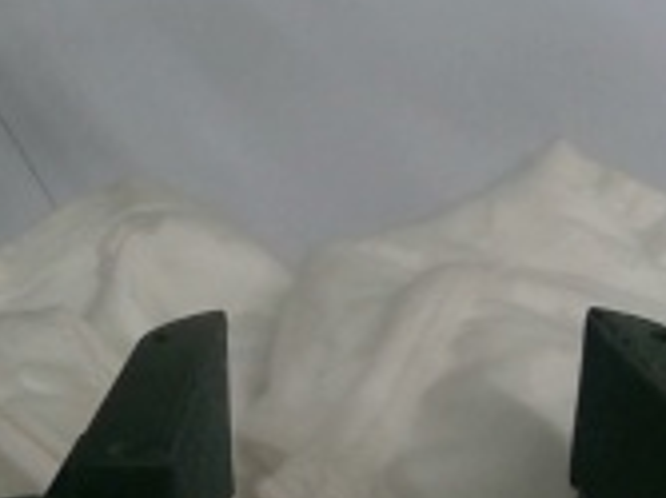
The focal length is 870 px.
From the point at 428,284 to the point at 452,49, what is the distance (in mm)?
110

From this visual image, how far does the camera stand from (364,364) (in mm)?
163

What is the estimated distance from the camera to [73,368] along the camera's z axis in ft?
0.551

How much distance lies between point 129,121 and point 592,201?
0.400 ft

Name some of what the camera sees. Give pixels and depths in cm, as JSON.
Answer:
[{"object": "crumpled white cloth", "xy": [420, 452], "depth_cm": 13.9}]

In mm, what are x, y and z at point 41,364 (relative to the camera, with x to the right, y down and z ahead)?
(-56, 23, 166)

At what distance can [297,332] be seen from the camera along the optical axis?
17.7 cm

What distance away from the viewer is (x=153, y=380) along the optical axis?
0.085 metres

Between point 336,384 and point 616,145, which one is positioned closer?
point 336,384

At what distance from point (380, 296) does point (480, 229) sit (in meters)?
0.036

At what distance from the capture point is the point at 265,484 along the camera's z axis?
0.149 meters

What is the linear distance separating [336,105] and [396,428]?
0.391ft

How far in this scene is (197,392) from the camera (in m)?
0.086

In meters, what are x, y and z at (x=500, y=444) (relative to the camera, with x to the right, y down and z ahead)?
(0.026, 0.031, 0.135)

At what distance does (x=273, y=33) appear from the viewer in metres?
0.258

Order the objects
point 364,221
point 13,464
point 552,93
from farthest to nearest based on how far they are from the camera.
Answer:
point 552,93 > point 364,221 > point 13,464

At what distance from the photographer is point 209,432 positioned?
89 mm

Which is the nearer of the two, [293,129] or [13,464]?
[13,464]
